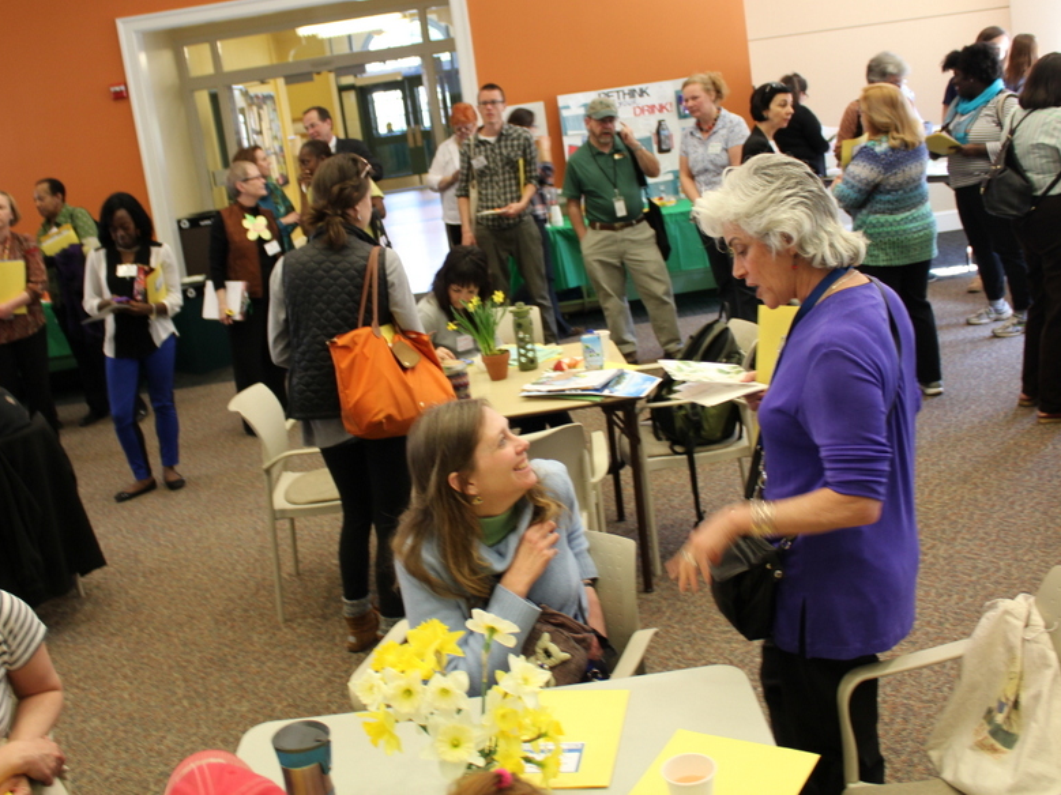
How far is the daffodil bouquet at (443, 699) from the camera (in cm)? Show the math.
Edge pixels: (353, 683), (551, 682)
Actual span ≈ 22.6 cm
Span in the image = √((551 − 353)² + (683 − 682)²) = 198 px
Focal length ≈ 1050 px
Depth = focal length × actual span / span in the image = 1050 × 22.6 / 198 = 119.8 cm
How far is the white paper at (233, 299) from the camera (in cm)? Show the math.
Edge pixels: (203, 300), (248, 300)
Actual span ≈ 23.5 cm
Span in the image = 248 − 203 = 45 px
Depth = focal length × actual span / span in the image = 1050 × 23.5 / 45 = 548.3 cm
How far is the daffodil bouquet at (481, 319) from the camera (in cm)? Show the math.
Edge pixels: (493, 291), (493, 354)
Actual span ≈ 22.4 cm
Span in the image = 354 − 291 = 63 px
Depth = focal length × actual span / span in the image = 1050 × 22.4 / 63 = 373.3 cm
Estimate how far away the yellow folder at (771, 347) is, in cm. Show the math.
Edge pixels: (787, 304), (757, 382)
Actual span ≈ 23.3 cm
Span in the image = √((787 − 757)² + (382 − 304)²) = 84 px
Depth = focal length × actual span / span in the image = 1050 × 23.3 / 84 = 291.2 cm
